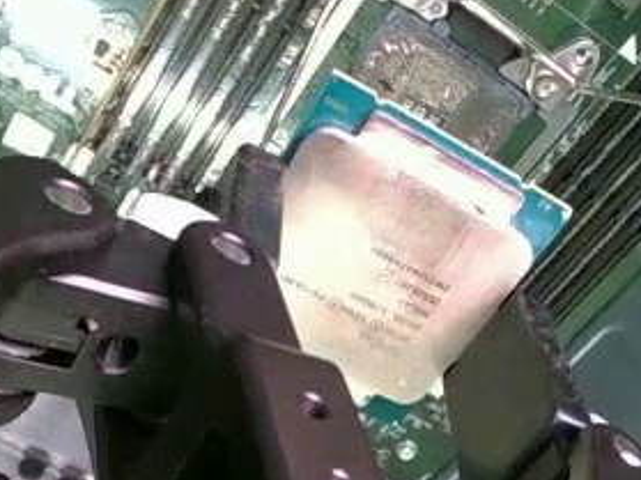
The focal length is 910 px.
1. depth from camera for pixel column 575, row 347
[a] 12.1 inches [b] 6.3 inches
a
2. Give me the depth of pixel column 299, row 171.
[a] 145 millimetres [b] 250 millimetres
a
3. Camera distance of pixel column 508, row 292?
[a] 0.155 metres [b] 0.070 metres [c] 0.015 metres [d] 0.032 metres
a
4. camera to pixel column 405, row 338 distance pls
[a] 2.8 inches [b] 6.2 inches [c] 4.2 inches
b
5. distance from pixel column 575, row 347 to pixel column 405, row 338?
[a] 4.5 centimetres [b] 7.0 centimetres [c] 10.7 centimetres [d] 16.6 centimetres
d
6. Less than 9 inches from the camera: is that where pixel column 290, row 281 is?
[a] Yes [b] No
a
